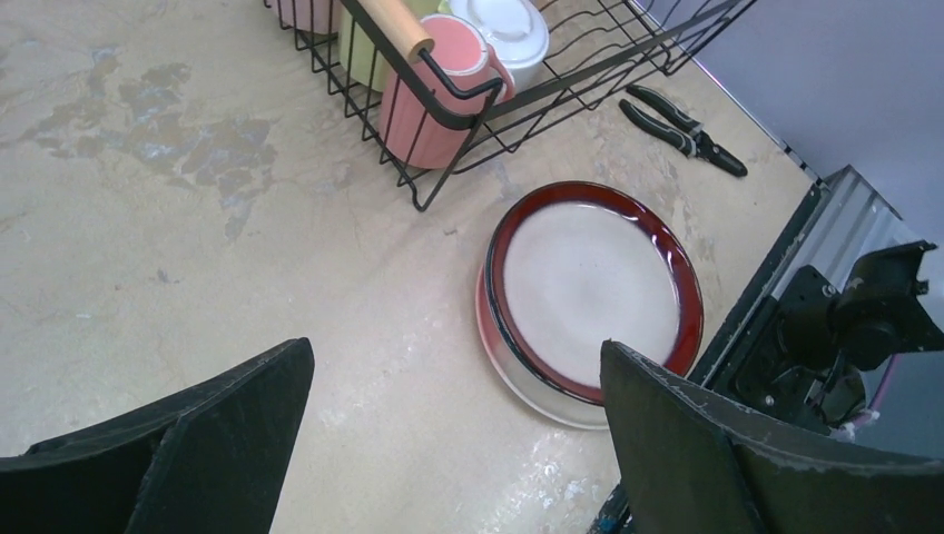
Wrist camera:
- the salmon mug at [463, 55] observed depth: 343 millimeters.
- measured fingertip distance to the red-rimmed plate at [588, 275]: 299 millimeters.
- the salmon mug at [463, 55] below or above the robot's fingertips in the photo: Above.
